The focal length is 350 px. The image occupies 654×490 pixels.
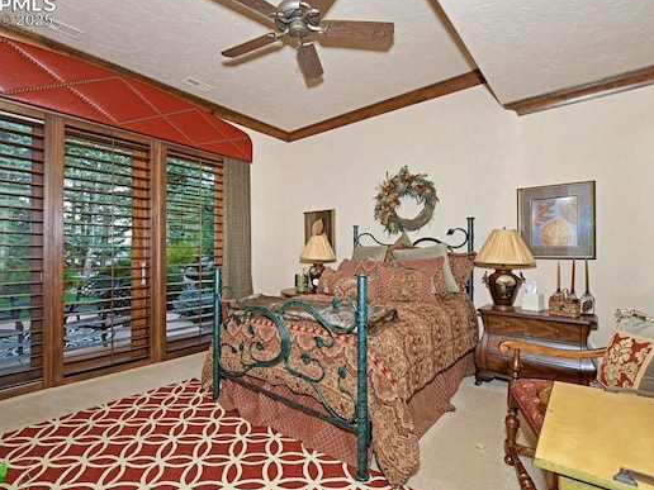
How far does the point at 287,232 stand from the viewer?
5.60 meters

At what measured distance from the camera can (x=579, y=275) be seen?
11.1ft

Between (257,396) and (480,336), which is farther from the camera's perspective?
(480,336)

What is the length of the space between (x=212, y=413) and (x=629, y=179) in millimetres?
3946

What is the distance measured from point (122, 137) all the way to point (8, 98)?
95 cm

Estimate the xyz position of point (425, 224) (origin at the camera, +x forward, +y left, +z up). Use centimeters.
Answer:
(424, -114, 23)

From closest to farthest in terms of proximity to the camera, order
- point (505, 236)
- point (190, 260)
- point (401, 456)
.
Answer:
1. point (401, 456)
2. point (505, 236)
3. point (190, 260)

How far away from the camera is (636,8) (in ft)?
7.55

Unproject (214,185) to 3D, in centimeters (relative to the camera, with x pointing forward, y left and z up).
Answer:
(456, 149, 78)

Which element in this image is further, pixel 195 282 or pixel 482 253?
pixel 195 282

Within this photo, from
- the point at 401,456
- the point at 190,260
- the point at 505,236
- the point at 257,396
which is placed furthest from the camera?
the point at 190,260

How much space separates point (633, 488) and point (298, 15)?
251 cm

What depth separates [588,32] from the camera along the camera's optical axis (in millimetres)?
2516

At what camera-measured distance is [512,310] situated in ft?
10.9

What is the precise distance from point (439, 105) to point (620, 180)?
1.89 metres

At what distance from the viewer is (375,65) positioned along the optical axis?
366 centimetres

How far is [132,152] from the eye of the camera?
12.3ft

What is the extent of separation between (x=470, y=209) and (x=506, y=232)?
27.3 inches

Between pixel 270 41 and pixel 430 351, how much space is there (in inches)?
95.5

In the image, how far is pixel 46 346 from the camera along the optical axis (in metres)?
2.99

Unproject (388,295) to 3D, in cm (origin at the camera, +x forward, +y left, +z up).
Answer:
(335, -57, -48)

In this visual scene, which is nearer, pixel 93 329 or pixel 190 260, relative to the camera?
pixel 93 329

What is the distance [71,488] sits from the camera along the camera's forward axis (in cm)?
174
